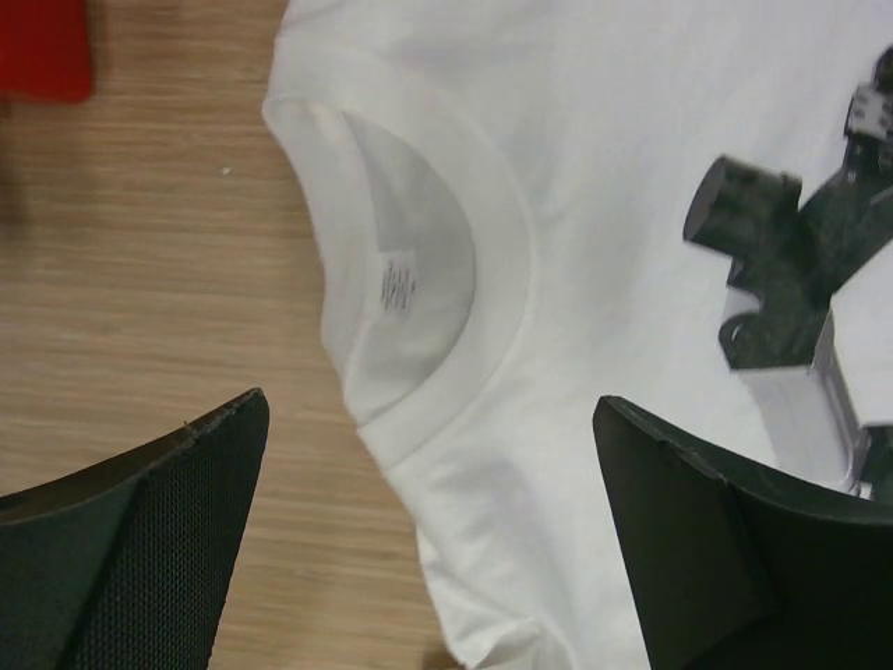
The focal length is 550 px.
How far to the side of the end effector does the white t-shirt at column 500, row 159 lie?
3 centimetres right
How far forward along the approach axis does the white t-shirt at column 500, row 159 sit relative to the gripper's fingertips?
~12 centimetres
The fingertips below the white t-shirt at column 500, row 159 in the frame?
yes
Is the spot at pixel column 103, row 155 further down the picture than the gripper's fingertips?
no
